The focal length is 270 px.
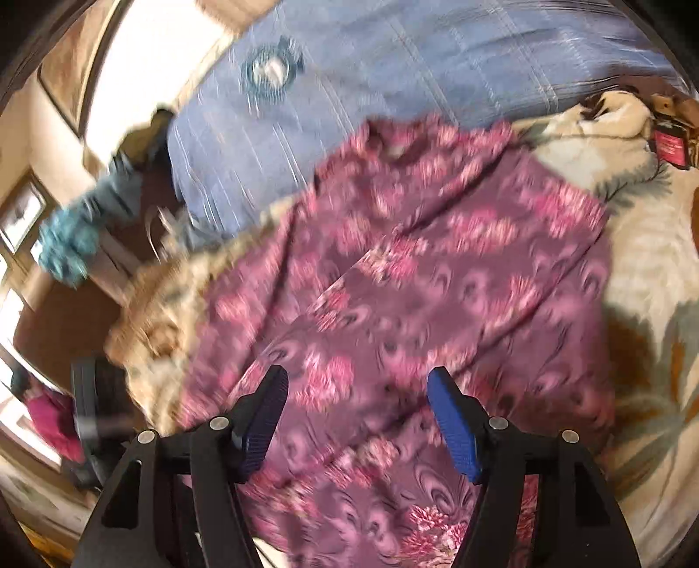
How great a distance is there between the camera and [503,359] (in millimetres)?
140

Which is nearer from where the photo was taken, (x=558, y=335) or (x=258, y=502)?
(x=558, y=335)

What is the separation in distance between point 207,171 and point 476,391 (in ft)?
2.303

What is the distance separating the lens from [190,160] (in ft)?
1.793

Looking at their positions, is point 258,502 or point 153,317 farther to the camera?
point 153,317

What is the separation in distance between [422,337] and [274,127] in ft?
1.574

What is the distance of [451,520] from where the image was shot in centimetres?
11.4

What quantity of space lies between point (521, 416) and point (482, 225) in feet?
0.469

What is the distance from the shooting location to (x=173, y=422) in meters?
0.322

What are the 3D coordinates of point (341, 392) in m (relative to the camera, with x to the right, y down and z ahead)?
(-0.008, 0.062, 0.170)

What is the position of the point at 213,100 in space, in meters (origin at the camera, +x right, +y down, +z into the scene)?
(-0.316, -0.447, 0.424)

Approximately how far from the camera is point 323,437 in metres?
0.167

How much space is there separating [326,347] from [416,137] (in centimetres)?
29.8

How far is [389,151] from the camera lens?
338mm

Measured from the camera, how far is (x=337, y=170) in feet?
1.290

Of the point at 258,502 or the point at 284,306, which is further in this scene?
the point at 284,306

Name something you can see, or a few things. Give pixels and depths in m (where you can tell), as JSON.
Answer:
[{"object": "garment", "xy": [437, 279], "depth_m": 0.183}, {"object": "red label", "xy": [668, 148]}, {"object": "blue checked sheet", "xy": [393, 65]}]

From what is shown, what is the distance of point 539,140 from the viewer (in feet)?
0.716
